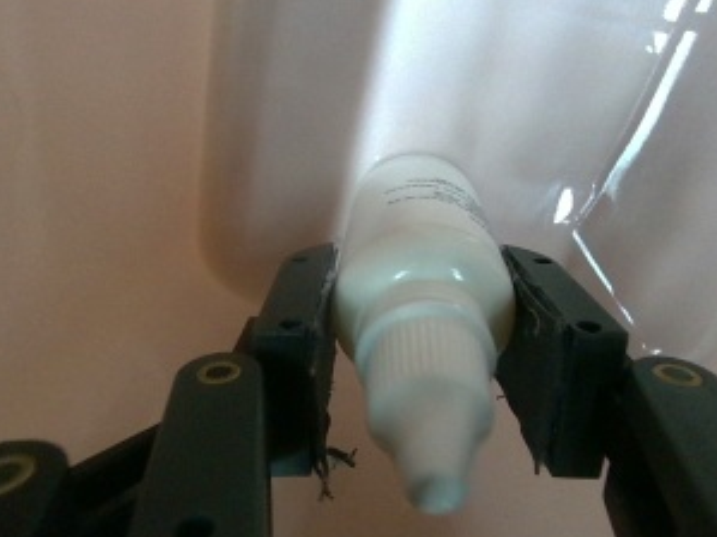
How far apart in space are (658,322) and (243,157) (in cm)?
12.0

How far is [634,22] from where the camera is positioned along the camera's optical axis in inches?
4.26

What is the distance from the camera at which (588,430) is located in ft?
0.252

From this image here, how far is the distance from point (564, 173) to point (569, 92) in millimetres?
19

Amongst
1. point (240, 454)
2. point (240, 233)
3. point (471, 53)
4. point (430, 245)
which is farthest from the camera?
point (240, 233)

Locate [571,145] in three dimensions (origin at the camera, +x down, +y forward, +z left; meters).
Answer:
(-0.029, 0.122, -0.050)

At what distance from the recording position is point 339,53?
11.6 cm

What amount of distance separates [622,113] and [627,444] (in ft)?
0.263

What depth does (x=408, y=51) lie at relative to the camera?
115 millimetres

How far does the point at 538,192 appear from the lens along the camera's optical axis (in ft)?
0.421

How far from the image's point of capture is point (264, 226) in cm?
13.9

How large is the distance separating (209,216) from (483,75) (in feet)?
0.253

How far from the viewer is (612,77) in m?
0.114

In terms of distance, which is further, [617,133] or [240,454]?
[617,133]

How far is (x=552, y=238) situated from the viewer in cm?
13.3

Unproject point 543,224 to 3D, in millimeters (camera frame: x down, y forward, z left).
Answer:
(-11, 132, -47)

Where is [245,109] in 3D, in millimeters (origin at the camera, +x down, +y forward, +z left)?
(-38, 124, 27)

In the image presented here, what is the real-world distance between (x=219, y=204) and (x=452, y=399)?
9.4 centimetres

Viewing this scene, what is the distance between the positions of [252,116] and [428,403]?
0.088 metres

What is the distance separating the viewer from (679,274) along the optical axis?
0.135m

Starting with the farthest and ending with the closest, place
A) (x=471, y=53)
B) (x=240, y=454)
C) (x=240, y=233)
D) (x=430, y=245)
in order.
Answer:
(x=240, y=233), (x=471, y=53), (x=430, y=245), (x=240, y=454)

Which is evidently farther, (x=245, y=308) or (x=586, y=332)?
(x=245, y=308)

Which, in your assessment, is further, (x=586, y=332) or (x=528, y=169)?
(x=528, y=169)
